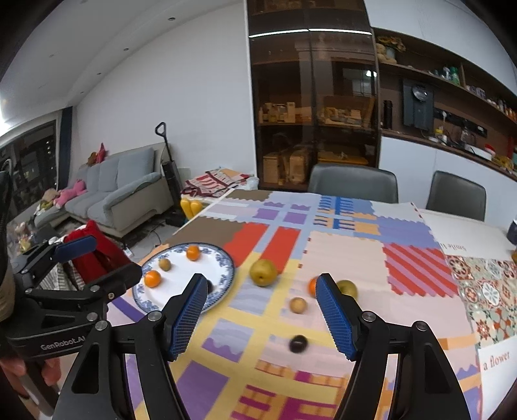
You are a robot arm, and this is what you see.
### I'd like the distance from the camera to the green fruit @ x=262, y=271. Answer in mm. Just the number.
333

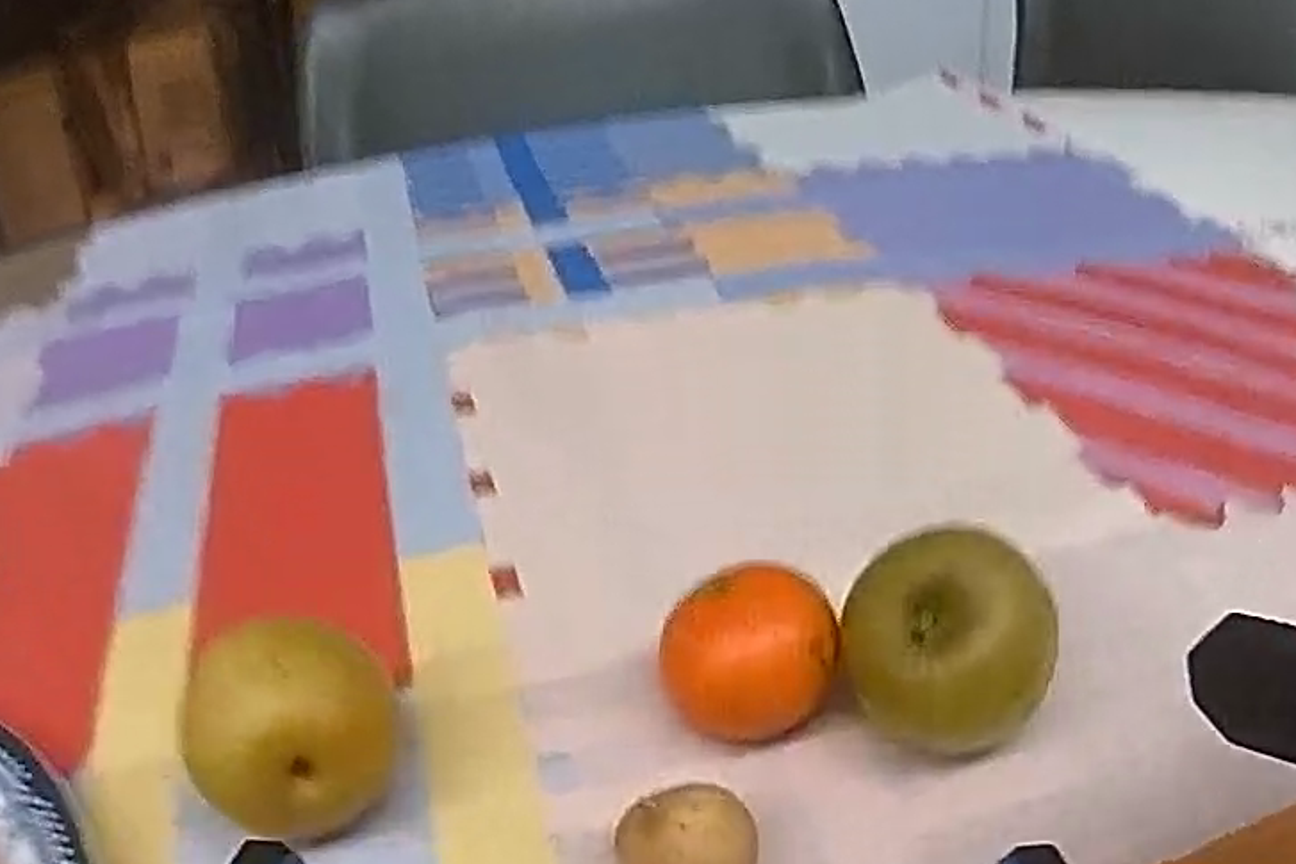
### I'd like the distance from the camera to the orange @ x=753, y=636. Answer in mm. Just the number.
234

